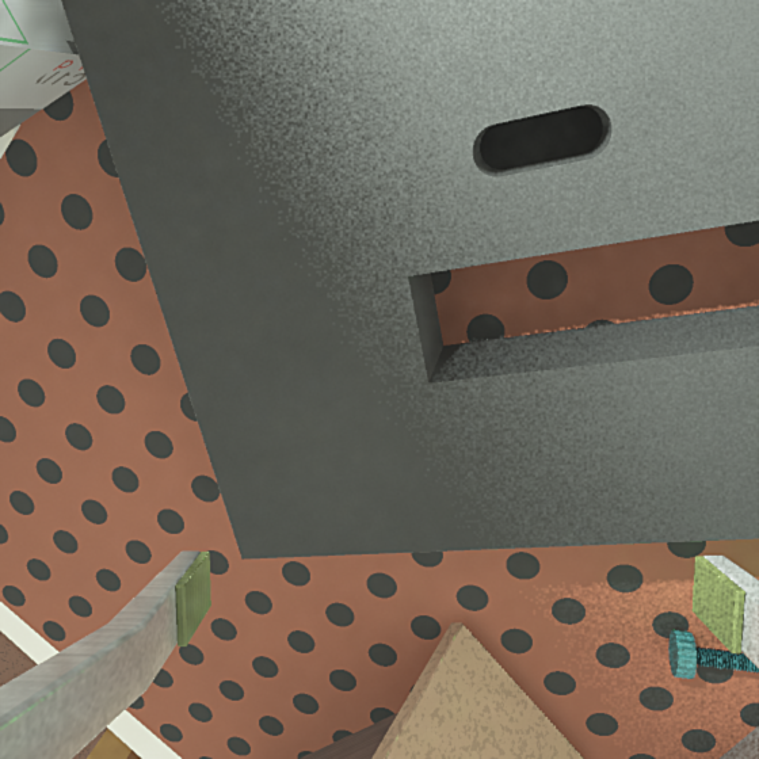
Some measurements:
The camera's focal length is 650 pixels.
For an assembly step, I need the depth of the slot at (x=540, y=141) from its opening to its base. 0.8 inches
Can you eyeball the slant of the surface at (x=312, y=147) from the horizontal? 0°
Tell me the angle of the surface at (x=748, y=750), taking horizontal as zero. 90°
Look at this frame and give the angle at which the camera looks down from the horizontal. 65°
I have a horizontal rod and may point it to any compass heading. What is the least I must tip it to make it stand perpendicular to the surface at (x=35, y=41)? 0°
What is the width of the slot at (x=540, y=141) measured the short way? 0.4 inches
